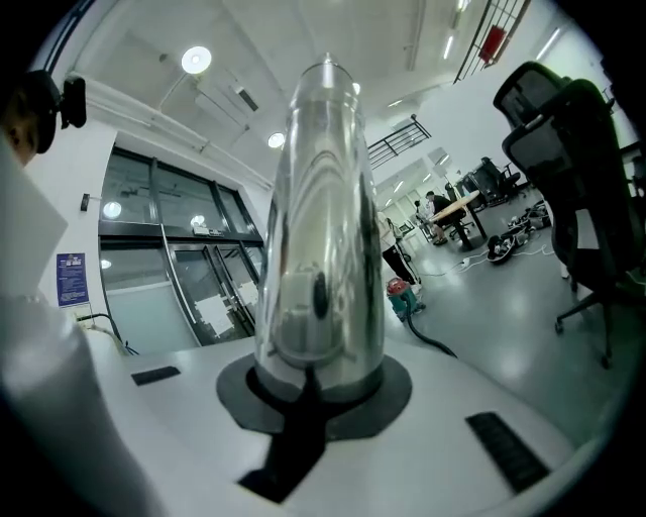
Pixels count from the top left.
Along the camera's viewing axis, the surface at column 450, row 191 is 9.0 feet out.
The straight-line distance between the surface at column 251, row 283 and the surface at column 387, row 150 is 19.1 feet.
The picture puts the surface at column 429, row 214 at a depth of 14.8 feet.
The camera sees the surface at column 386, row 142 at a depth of 14.5 feet.
